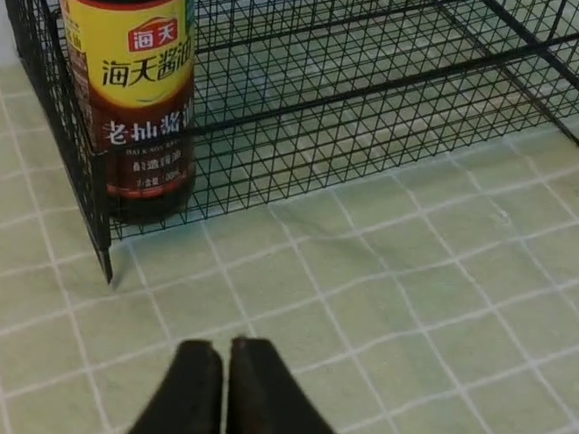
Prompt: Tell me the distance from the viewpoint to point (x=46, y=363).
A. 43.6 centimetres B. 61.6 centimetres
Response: A. 43.6 centimetres

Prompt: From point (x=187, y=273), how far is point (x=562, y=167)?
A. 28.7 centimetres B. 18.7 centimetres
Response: A. 28.7 centimetres

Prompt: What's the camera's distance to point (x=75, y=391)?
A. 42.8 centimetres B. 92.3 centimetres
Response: A. 42.8 centimetres

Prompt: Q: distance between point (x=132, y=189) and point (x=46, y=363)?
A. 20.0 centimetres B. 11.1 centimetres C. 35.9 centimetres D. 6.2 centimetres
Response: B. 11.1 centimetres

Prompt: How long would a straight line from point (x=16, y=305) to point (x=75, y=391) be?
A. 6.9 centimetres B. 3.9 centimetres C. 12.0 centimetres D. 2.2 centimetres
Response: A. 6.9 centimetres

